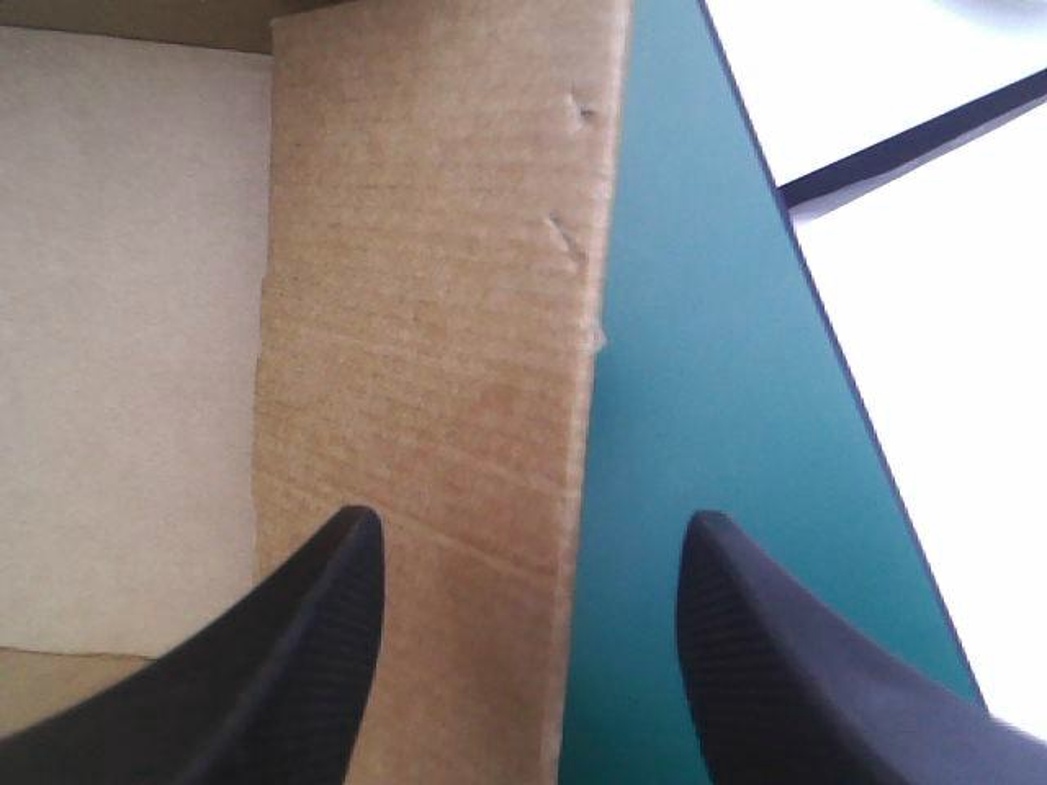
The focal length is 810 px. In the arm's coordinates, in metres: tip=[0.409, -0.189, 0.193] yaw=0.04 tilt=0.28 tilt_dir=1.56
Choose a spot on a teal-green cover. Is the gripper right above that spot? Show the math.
Teal-green cover: at (689, 326)
Where the gripper would land: (530, 566)
Gap right in the image ≈ 0.042 m
Gap up in the image ≈ 0.034 m
Image right, in the arm's axes = (cos(yaw), sin(yaw)) = (cos(0.04), sin(0.04)) = (0.999, 0.040)
Image up, in the arm's axes = (-sin(yaw), cos(yaw)) = (-0.040, 0.999)
Move = gap right * image right + gap up * image up = 0.042 * (0.999, 0.040) + 0.034 * (-0.040, 0.999) = (0.041, 0.036) m
New position = tip + move = (0.409, -0.189) + (0.041, 0.036) = (0.450, -0.153) m
Distance to move = sqrt(0.041^2 + 0.036^2) = 0.055 m
Lined up (within 0.02 m)? 0.055 >= 0.02, so no
